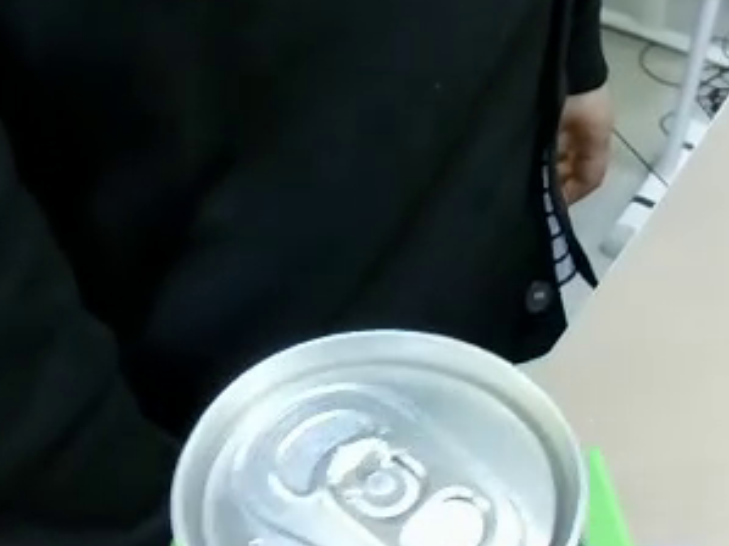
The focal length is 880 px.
Along the camera's viewing axis, the dark crushed can at (381, 505) is 10.6 cm out.
From where the picture was taken, the point at (62, 420) is about 21.6 cm away.
When the point at (635, 23) and the point at (57, 318) are compared by distance to the camera, the closer is the point at (57, 318).
The range from the camera to the point at (632, 93) is 194.1 cm.
The distance from the camera to the point at (366, 537) is 10.4 cm.
Seen from the camera, the point at (15, 352) lies at a depth of 20.3 cm.
Looking through the camera, the point at (242, 91) is about 23.3 cm away.
